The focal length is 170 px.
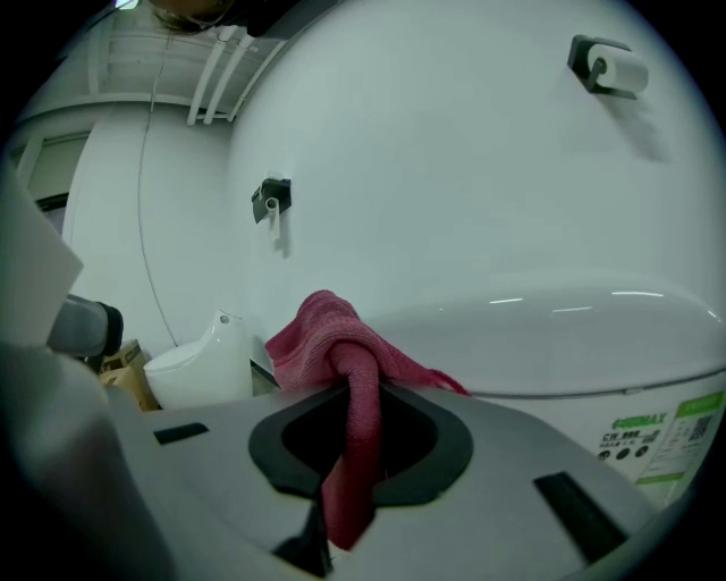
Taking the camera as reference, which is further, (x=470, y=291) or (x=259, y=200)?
(x=259, y=200)

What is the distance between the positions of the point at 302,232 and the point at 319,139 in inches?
13.54

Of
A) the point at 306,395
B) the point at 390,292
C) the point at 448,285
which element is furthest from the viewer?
the point at 390,292

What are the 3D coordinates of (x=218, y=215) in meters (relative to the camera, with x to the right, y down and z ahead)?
(-1.247, -0.657, 1.121)

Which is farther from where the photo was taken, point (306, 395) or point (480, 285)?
point (480, 285)

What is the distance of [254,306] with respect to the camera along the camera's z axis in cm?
100.3

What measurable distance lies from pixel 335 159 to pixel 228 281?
1308 millimetres

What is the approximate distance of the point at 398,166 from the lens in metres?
0.348

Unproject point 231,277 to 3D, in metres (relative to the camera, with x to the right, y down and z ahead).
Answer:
(-1.100, -0.123, 1.209)

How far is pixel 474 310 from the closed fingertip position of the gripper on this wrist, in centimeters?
31.0

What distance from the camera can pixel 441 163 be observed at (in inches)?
11.57

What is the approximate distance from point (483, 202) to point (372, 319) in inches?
15.01

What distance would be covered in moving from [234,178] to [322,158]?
1.150 m

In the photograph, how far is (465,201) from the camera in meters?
0.286

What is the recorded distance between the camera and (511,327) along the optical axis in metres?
0.273

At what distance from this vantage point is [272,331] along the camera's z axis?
899mm

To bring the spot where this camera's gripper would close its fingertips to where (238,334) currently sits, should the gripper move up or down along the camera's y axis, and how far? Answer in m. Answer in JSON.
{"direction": "down", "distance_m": 0.175}

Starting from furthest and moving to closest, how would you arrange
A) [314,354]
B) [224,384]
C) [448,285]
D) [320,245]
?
[224,384] → [320,245] → [448,285] → [314,354]

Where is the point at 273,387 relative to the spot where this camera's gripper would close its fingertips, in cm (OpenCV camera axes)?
(-64.0, 62.4, 93.8)

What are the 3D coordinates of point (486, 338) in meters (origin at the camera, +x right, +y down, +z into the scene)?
(0.250, 0.096, 0.306)

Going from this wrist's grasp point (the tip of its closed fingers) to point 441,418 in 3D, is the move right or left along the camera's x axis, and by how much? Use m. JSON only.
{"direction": "right", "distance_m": 0.037}

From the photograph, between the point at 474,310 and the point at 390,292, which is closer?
the point at 474,310

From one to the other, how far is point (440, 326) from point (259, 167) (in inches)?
45.51

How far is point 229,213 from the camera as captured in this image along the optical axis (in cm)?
110.4

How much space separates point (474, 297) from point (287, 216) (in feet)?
2.300

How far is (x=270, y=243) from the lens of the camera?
0.740m

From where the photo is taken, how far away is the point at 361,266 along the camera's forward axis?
46.5cm
